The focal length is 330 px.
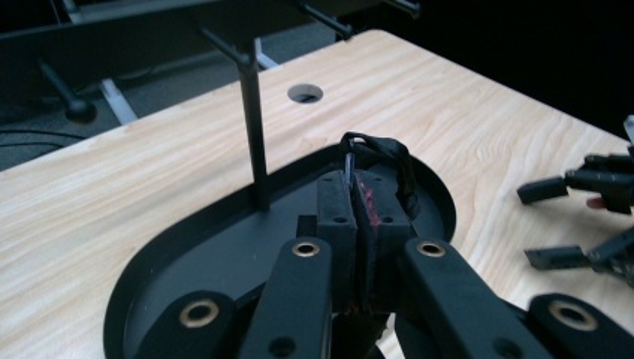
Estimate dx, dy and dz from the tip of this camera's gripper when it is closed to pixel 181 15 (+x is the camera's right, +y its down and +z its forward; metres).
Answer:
(-0.071, -0.082, 0.033)

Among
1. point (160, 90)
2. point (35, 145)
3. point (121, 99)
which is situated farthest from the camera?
point (160, 90)

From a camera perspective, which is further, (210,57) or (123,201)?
(210,57)

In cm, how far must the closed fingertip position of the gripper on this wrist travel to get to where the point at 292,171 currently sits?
21.2

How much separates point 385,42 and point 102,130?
49.39 inches

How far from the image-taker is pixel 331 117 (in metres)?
0.42

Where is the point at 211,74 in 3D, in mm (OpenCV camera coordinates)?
(-539, -540, 1650)

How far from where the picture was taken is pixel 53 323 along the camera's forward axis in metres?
0.24

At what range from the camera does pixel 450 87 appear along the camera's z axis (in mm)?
479

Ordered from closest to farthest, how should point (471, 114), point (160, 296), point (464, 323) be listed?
point (464, 323), point (160, 296), point (471, 114)

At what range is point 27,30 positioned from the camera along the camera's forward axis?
116 mm

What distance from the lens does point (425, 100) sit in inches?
17.84

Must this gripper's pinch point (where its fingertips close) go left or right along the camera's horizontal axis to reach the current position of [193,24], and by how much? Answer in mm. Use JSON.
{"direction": "left", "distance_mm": 68}

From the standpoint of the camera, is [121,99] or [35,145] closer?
[35,145]

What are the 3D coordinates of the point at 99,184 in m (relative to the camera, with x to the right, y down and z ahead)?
(-0.221, 0.005, 0.327)

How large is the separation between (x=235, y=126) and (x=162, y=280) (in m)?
0.20

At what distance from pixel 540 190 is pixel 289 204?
9.68 inches

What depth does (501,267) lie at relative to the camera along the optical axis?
28.4cm

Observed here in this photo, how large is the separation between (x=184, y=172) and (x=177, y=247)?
0.10 metres

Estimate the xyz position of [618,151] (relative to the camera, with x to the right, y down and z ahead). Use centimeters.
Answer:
(37.0, -3.5, 39.6)

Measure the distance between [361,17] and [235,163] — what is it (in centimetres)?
123.7

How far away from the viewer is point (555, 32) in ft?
2.06

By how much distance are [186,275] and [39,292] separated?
0.11m

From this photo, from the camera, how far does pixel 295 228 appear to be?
29.9 centimetres

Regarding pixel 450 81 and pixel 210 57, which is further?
pixel 210 57

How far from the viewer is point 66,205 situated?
0.31 meters

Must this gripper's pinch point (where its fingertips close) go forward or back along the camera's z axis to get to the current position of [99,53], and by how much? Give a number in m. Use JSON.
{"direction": "forward", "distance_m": 0.020}
